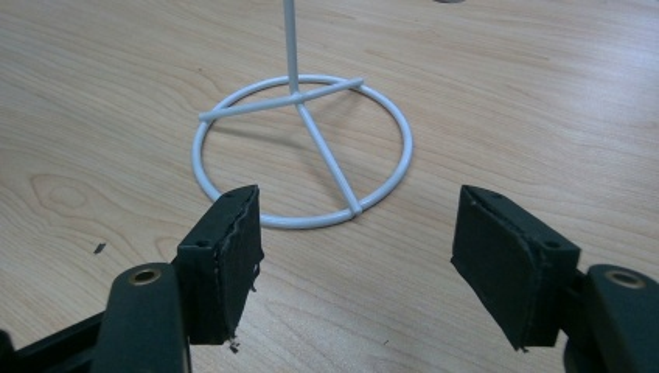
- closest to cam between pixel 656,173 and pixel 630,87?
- Pixel 656,173 is closer.
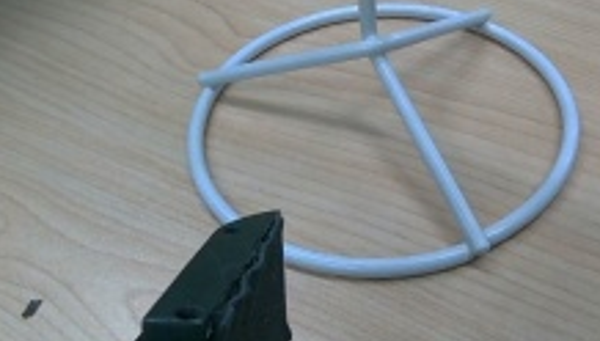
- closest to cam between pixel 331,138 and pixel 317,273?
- Pixel 317,273 is closer.
